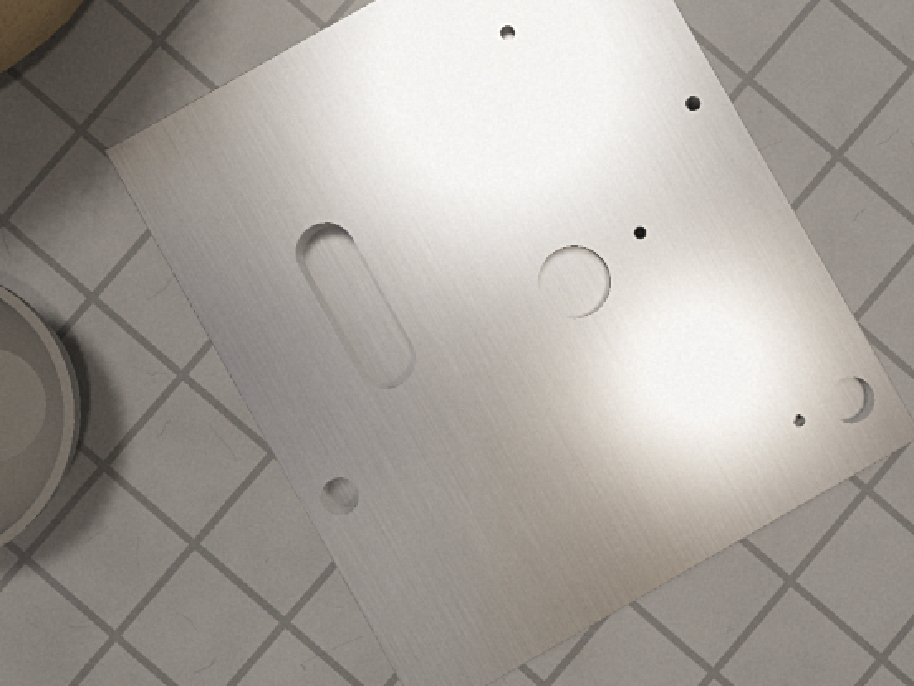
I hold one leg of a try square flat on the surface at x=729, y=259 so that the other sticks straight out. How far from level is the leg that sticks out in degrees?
around 90°

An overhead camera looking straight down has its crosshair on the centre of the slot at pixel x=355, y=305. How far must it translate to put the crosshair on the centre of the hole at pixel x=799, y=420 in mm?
around 149 millimeters

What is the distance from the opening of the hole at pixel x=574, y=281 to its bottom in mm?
around 5 millimeters

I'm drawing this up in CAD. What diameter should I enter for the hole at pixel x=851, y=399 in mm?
around 15 millimeters

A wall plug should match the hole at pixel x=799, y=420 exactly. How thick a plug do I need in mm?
around 4 millimeters

